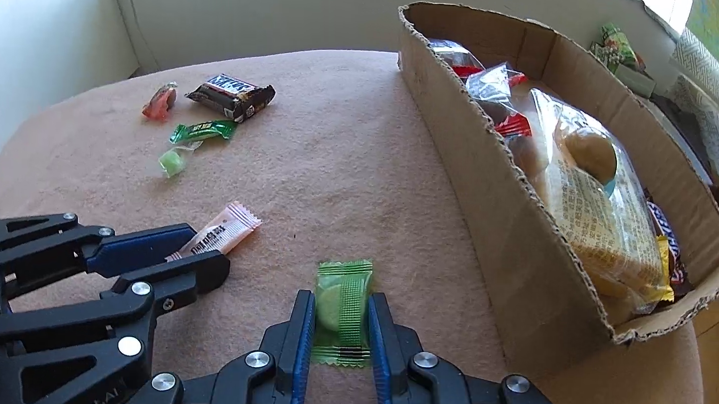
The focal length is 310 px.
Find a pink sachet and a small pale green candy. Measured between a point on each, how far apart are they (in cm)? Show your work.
Pink sachet: pixel (235, 222), depth ≈ 14.6 cm
Small pale green candy: pixel (329, 297), depth ≈ 12.1 cm
Offset in the image plane ≈ 5.6 cm
Depth offset = 14.6 - 12.1 = 2.5 cm
Straight-line distance = √(offset in the image plane² + depth offset²) = √(5.6² + 2.5²) = 6.1 cm
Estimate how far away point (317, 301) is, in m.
0.12
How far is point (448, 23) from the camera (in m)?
0.21
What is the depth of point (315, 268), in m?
0.14
